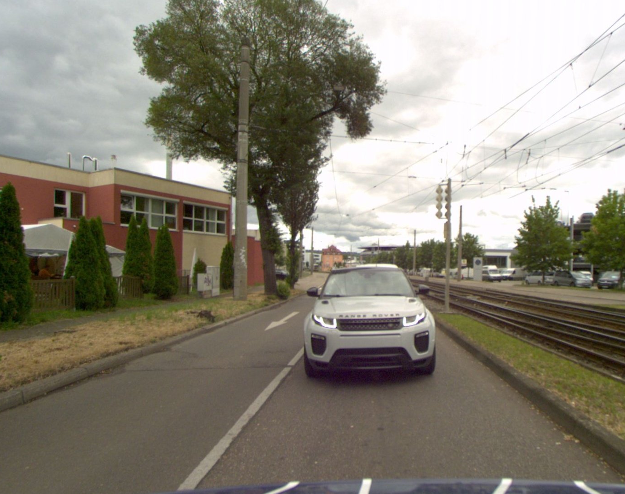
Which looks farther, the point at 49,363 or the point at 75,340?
the point at 75,340

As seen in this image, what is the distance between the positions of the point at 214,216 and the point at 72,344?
22571 millimetres

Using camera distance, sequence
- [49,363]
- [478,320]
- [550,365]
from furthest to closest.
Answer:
[478,320]
[49,363]
[550,365]

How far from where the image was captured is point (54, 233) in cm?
1727

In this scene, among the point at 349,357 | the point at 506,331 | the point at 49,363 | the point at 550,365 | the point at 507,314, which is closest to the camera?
the point at 349,357

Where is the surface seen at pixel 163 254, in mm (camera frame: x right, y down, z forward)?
(-6382, 395, 19405)

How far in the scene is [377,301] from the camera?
24.0ft

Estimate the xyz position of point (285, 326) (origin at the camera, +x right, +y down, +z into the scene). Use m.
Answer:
(-0.75, 2.47, 12.81)

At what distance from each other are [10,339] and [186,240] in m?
18.6

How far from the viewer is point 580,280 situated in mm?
40031

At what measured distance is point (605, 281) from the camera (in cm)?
3551

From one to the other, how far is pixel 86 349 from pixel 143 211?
64.1 feet

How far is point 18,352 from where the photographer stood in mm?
8026

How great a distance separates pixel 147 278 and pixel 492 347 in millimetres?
14357

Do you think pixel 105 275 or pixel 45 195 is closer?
pixel 105 275

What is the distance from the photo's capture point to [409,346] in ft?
16.8

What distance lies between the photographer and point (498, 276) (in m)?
66.9

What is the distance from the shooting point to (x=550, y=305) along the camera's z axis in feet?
57.3

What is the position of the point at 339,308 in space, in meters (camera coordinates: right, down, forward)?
(0.45, 0.93, 6.18)

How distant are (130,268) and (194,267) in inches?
295

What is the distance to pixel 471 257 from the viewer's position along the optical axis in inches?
2524

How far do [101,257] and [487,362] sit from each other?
13395 mm

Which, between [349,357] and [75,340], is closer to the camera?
[349,357]
